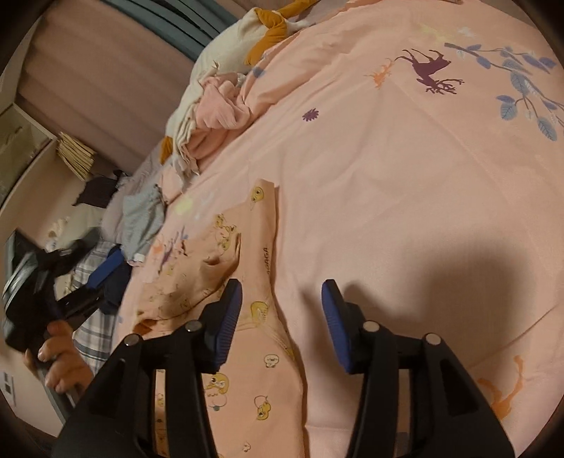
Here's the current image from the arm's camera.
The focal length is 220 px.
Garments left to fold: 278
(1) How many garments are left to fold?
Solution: 278 garments
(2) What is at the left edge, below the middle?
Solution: It is a hand holding a black device.
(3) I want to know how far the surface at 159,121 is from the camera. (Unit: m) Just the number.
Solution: 1.144
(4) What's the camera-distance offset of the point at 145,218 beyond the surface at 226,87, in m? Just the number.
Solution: 0.202
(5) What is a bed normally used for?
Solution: Sleeping or resting
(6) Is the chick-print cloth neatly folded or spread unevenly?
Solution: The chick-print cloth is spread unevenly, with part of it bunched up.
